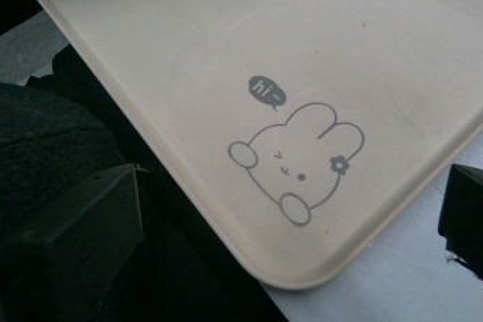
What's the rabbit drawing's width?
6.8 cm
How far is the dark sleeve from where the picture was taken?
18.7 cm
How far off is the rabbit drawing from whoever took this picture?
18.7 cm
